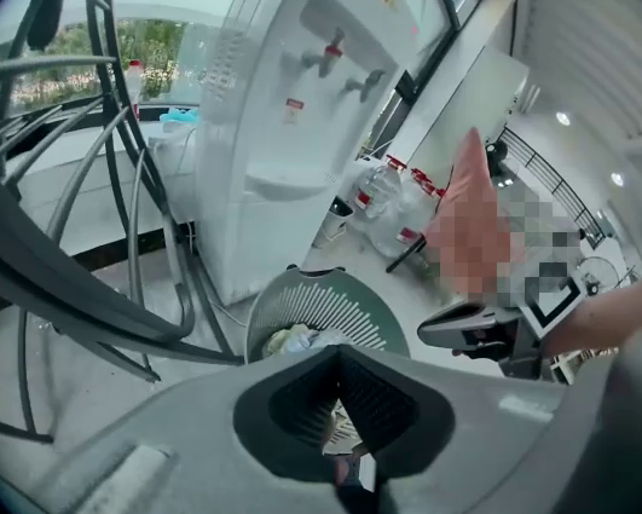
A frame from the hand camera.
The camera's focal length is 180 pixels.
Question: How far is pixel (250,296) from me, looking through this camera (m)?
Answer: 0.609 meters.

Question: Could you tell me how far apart pixel (321,186) and pixel (444,109) really are (m)?
Answer: 1.639 meters.

Question: For this image, determine the depth of pixel (444,109). (in m)
Answer: 1.075 meters.

Question: Tell me how far it is between pixel (250,296) and pixel (233,273). (in m)
Answer: 0.181 meters.

Question: what is distance of pixel (325,286) to the camera
(in m)
Answer: 0.464 meters.

Question: What's the range from the camera to pixel (233,273) (m)?
Answer: 0.455 meters.

Question: Give me the direct distance from pixel (473,161) to pixel (325,286). (in m)
Answer: 0.828 meters.

Question: Could you estimate how far pixel (432,328) is from the camera (m)?
Answer: 0.194 meters.

